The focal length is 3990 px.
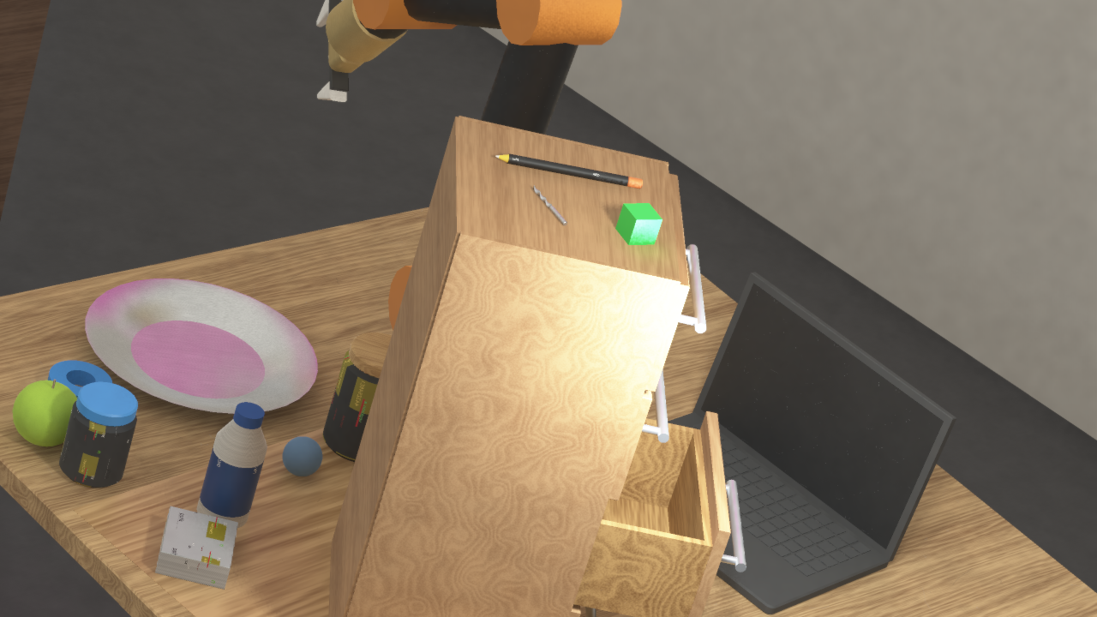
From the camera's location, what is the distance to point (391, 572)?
3.91 meters

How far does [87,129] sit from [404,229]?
2.00m

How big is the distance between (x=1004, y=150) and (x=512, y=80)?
103.50 inches

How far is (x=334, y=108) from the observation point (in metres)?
6.94

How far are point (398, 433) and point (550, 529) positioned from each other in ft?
0.60

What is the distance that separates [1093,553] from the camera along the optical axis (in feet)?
20.88

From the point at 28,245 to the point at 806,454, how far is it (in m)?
2.16

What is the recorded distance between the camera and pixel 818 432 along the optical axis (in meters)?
4.45

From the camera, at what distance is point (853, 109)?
683.6 cm

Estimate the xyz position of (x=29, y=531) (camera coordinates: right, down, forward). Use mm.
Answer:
(-735, 316, 5654)

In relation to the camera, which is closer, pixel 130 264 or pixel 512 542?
pixel 512 542

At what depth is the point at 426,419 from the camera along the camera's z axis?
3820 mm

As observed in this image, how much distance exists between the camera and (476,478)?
3.86 metres

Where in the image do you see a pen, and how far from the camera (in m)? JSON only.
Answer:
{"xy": [572, 170], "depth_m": 3.860}

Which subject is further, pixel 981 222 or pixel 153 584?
pixel 981 222

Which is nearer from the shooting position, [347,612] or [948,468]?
[347,612]

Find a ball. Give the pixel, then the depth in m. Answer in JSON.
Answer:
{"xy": [302, 456], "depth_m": 4.229}

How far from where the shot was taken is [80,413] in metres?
4.11

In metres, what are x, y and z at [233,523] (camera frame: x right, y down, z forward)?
(-0.323, 0.220, 4.101)
